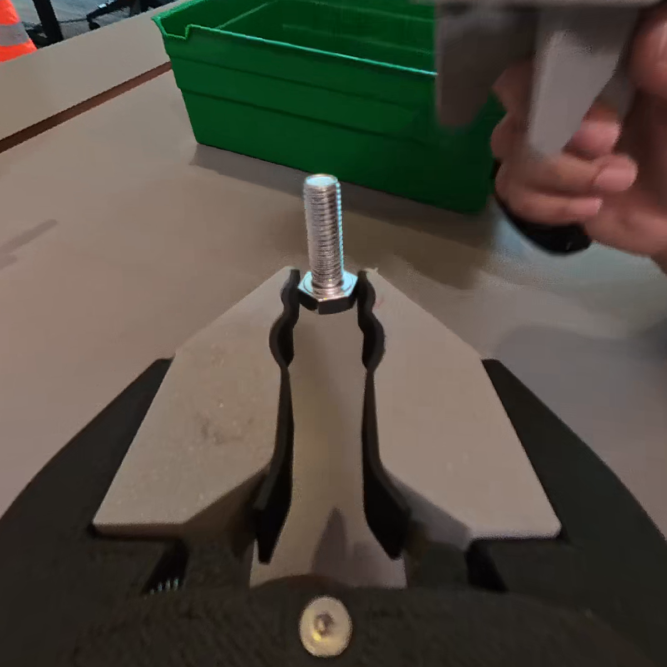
Q: So how far away from us is the grey table at (57, 254) in this picture?
A: 30.5 centimetres
Q: How far is the green bin at (316, 92) beyond the silver bolt at (322, 237) as seen from the camera?
A: 20.1 centimetres
Q: Depth estimate for the spot at pixel (95, 455), please.
A: 7.5 centimetres
Q: Please report the distance between the lens and the spot at pixel (99, 122).
A: 42.7 centimetres
Q: Let me know the depth of the spot at pixel (623, 381).
A: 26.0 centimetres
Q: the spot at pixel (583, 316) further than 46 centimetres from cam
A: no
